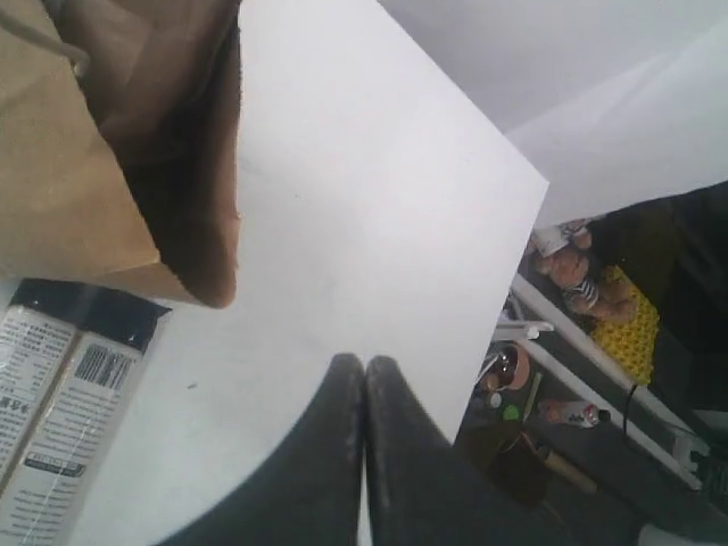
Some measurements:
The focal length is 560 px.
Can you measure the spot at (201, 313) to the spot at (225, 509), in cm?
I'd say 39 cm.

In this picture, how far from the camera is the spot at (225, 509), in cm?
Roughly 7 cm.

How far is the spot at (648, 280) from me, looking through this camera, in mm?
Close to 1775 mm.

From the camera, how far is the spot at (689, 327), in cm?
Somewhere near 199 cm.

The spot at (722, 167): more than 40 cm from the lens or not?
Yep

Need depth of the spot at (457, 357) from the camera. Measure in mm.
Depth: 583 mm.

